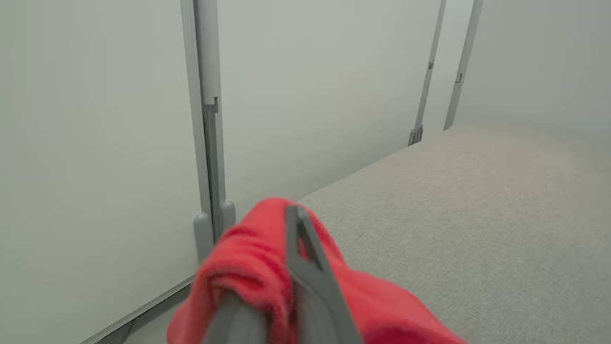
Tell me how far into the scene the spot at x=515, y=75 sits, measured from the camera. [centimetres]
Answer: 130.3 centimetres
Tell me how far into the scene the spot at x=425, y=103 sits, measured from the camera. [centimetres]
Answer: 158.6 centimetres
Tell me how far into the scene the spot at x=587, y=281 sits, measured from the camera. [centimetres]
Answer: 47.2 centimetres
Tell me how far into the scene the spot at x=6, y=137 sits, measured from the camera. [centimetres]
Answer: 47.3 centimetres
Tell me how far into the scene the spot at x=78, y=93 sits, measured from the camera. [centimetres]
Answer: 53.3 centimetres
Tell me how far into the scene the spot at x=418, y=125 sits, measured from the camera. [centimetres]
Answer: 163.4 centimetres
